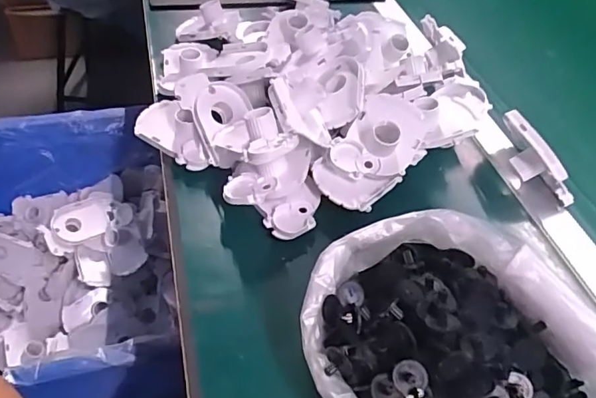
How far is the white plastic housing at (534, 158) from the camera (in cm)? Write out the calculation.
Opposite edges: (504, 115), (568, 206)
True size ~ 11.3 cm
Apparent size = sqrt((568 - 504)**2 + (206 - 115)**2) = 111 px
Focal length ~ 490 px
Depth = focal length * true size / apparent size = 490 * 11.3 / 111 = 49.9 cm
